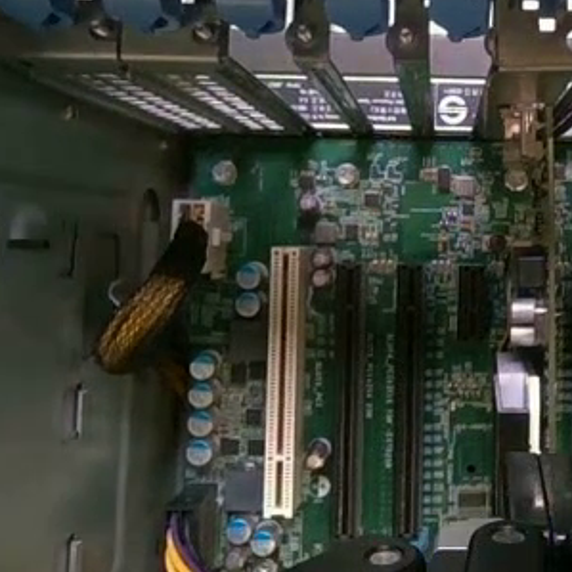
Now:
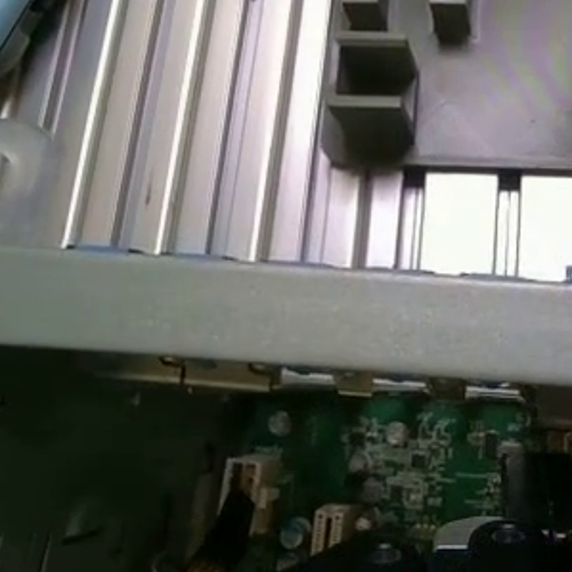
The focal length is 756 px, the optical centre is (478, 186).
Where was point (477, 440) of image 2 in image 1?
[430, 176]
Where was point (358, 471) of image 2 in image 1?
[311, 209]
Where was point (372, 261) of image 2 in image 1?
hidden
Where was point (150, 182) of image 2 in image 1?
out of view
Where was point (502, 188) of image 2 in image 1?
out of view
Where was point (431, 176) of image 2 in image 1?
out of view
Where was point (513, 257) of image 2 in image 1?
hidden
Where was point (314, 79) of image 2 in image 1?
out of view
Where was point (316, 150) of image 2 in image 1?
out of view
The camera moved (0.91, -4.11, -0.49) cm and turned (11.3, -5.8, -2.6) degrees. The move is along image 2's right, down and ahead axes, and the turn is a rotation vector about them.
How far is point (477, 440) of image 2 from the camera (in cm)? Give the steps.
Match in image 1: (430, 176)
Lens distortion: small
Without the rotation = (430, 176) rotated by (-11.3, 5.8, 2.6) degrees = (504, 326)
Parallax in y = 326 - 440 = -114 px
Pixels from centre = 326 - 186 = 140 px
Depth = (focal length · move down - pixels from centre · move ahead) / parallax = (756 · (-4.11) - 140 · (-0.49)) / (-114) = (-3107.16 - (-68.6)) / (-114) = -3038.56 / (-114) = 26.7 cm
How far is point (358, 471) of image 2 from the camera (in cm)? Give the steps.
Match in image 1: (311, 209)
Lens distortion: small
Without the rotation = (311, 209) rotated by (-11.3, 5.8, 2.6) degrees = (383, 353)
Parallax in y = 353 - 471 = -118 px
Pixels from centre = 353 - 186 = 167 px
Depth = (focal length · move down - pixels from centre · move ahead) / parallax = (756 · (-4.11) - 167 · (-0.49)) / (-118) = (-3107.16 - (-81.83)) / (-118) = -3025.33 / (-118) = 25.6 cm
